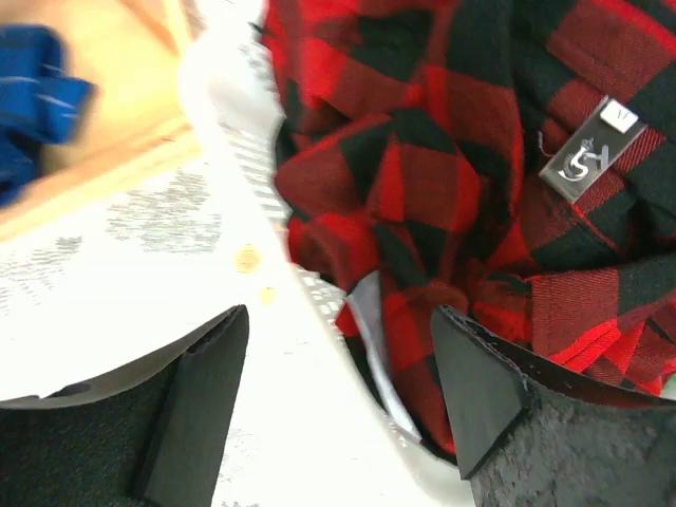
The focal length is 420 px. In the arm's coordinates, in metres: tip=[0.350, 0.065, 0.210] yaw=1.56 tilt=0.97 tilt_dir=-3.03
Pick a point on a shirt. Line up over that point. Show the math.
Shirt: at (430, 108)
Where the gripper would land: (356, 307)
Error right in the picture ≈ 0.035 m
Error up in the picture ≈ 0.091 m
Picture right, in the arm's axes = (cos(yaw), sin(yaw)) = (cos(1.56), sin(1.56)) = (0.011, 1.000)
Picture up, in the arm's axes = (-sin(yaw), cos(yaw)) = (-1.000, 0.011)
Move = error right * picture right + error up * picture up = 0.035 * (0.011, 1.000) + 0.091 * (-1.000, 0.011) = (-0.091, 0.036) m
New position = tip + move = (0.350, 0.065) + (-0.091, 0.036) = (0.259, 0.101) m
Length of the move = sqrt((-0.091)^2 + 0.036^2) = 0.098 m
Lined up before moving (within 0.02 m)? 0.098 >= 0.02, so no
